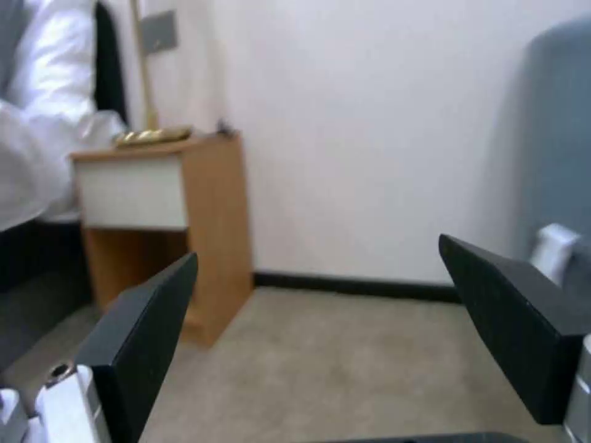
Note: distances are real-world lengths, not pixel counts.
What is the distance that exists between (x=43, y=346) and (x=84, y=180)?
41.7 centimetres

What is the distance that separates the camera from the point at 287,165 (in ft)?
3.354

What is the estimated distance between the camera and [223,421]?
2.141 ft

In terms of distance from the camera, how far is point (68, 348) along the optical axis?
903mm

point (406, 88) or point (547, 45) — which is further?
point (406, 88)

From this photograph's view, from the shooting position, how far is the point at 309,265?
1.070 meters

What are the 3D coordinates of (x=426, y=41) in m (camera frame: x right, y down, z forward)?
(0.361, -0.362, 0.827)

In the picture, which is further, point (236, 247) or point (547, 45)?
point (236, 247)

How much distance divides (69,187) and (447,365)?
1.088 meters

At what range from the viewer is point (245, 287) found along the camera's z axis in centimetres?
107.1

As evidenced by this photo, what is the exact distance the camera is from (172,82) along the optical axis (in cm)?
109.3

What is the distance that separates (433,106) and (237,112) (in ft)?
2.017

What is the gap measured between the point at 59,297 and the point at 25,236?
25.5 cm

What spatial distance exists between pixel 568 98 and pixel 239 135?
0.867 meters

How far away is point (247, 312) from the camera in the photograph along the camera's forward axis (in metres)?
1.000

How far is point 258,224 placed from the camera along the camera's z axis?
109.9 cm

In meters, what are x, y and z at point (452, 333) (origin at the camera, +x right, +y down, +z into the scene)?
(0.438, 0.240, 0.838)

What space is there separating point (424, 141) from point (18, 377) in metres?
1.222

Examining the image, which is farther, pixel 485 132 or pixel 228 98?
pixel 228 98

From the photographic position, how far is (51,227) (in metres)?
0.894

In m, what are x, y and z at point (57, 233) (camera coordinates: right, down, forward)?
(-0.720, 0.036, 0.916)

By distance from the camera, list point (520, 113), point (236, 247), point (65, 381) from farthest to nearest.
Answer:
point (236, 247), point (520, 113), point (65, 381)

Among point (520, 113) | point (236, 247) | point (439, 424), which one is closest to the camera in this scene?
point (439, 424)
